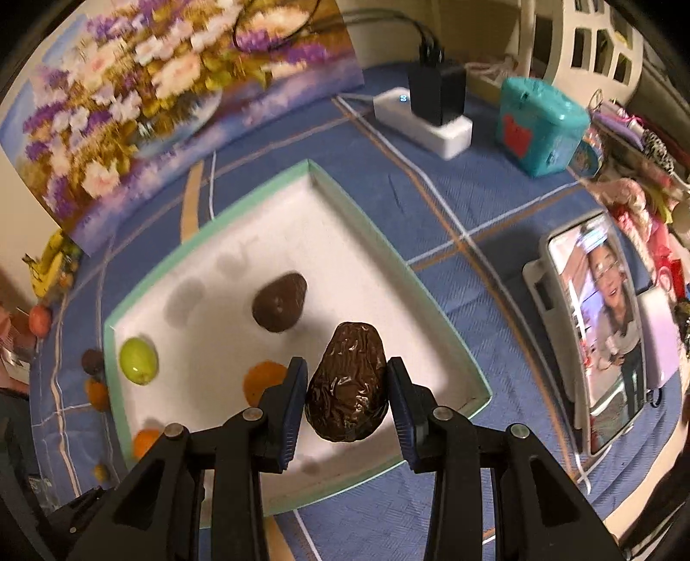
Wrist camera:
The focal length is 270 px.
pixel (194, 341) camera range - 198 mm
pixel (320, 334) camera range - 177 mm
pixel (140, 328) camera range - 220 mm
